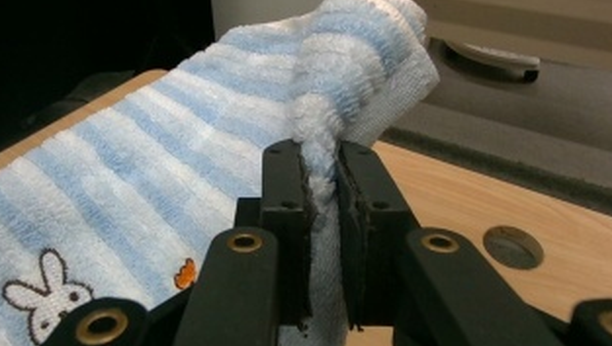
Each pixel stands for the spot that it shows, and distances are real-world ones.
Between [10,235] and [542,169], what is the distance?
4.942 ft

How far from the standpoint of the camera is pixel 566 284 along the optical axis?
1.191 feet

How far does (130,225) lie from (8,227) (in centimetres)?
3.1

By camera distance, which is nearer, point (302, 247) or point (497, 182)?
point (302, 247)

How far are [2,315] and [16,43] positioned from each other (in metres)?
1.53

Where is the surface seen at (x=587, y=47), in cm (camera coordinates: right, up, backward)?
(76.3, 34.2, -118.0)

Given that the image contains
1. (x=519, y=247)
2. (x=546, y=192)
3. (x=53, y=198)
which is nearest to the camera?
(x=53, y=198)

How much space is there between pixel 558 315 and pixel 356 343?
15.7cm

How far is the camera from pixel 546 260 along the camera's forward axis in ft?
1.25

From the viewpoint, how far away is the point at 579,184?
4.362ft

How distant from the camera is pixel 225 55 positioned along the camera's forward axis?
0.18m

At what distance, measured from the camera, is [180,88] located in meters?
0.17

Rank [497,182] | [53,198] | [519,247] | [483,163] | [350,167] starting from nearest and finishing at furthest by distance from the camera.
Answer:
[350,167]
[53,198]
[519,247]
[497,182]
[483,163]

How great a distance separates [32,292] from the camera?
0.10m

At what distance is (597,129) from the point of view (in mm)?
1518

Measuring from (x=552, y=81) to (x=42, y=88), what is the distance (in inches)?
77.00

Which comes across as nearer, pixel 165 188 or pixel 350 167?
pixel 350 167

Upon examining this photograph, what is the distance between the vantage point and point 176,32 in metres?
1.48

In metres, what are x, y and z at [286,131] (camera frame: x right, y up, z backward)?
(-0.007, 0.014, -0.141)

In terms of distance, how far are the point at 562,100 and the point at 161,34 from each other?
151.0cm

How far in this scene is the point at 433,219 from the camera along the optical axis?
41.5cm

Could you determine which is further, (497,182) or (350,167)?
(497,182)

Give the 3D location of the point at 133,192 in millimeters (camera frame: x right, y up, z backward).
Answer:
(-54, -6, -130)
